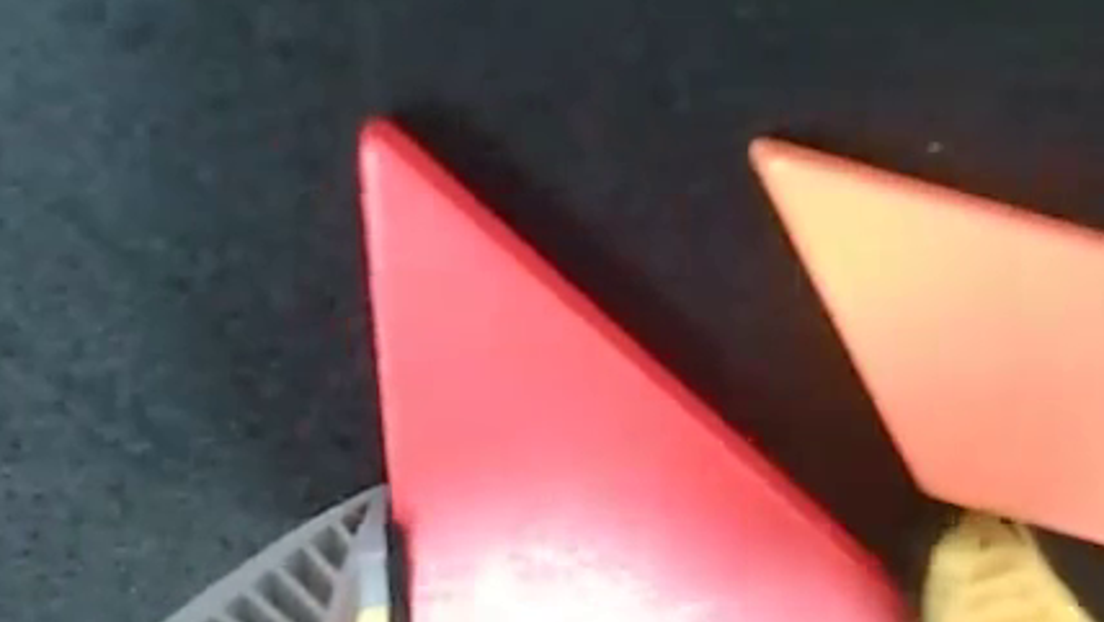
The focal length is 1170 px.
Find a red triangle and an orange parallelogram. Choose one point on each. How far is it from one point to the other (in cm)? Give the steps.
Red triangle: at (579, 620), depth ≈ 12.0 cm
Orange parallelogram: at (1094, 388), depth ≈ 10.3 cm
Offset in the image plane ≈ 5.0 cm
Depth offset = 12.0 - 10.3 = 1.7 cm
Distance = √(offset in the image plane² + depth offset²) = √(5.0² + 1.7²) = 5.3 cm
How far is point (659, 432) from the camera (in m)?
0.11
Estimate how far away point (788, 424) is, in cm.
11.1
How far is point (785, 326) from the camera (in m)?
0.11
